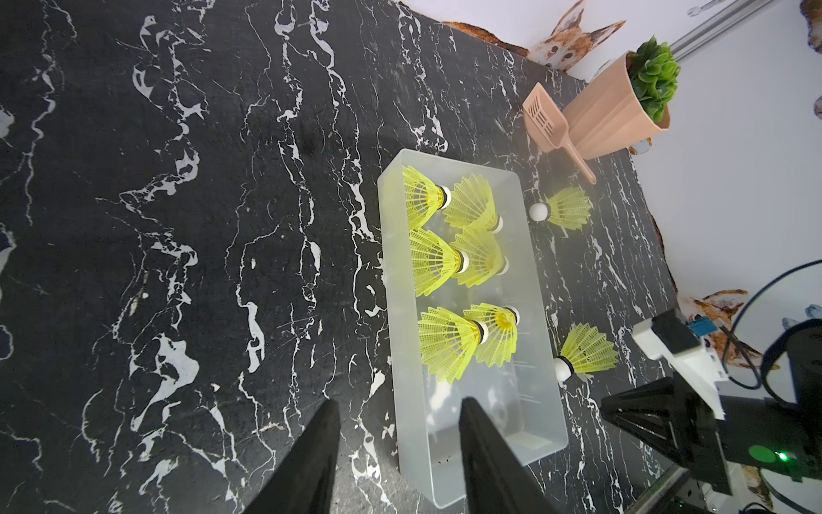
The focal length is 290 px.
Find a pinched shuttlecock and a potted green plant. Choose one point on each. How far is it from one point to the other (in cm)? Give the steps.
Pinched shuttlecock: at (452, 336), depth ≈ 27.5 cm
Potted green plant: at (617, 113), depth ≈ 45.3 cm
Difference in the image plane ≈ 40.6 cm
Depth difference = 45.3 − 27.5 = 17.8 cm
Straight-line distance = √(difference in the image plane² + depth difference²) = √(40.6² + 17.8²) = 44.3 cm
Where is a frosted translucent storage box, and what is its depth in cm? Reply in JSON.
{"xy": [515, 389], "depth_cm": 34.8}
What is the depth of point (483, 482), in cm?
7.2
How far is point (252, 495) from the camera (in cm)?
21.2
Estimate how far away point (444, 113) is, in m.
0.40
